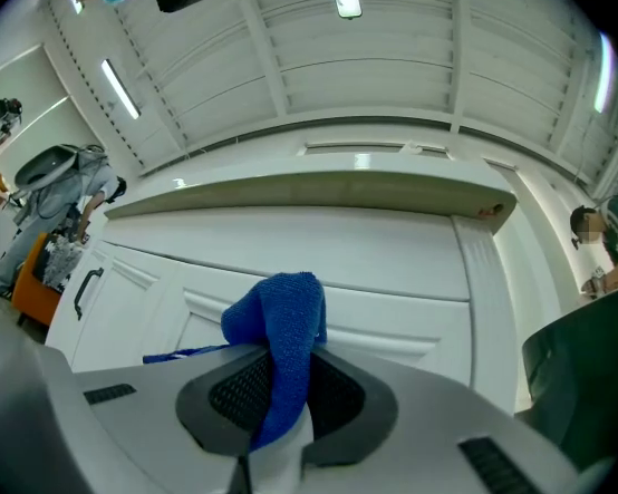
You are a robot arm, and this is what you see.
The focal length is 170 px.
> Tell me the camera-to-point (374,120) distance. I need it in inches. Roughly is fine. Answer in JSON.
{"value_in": 64}
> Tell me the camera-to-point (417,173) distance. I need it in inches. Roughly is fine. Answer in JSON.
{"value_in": 5}
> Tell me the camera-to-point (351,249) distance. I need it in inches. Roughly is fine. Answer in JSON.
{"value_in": 6}
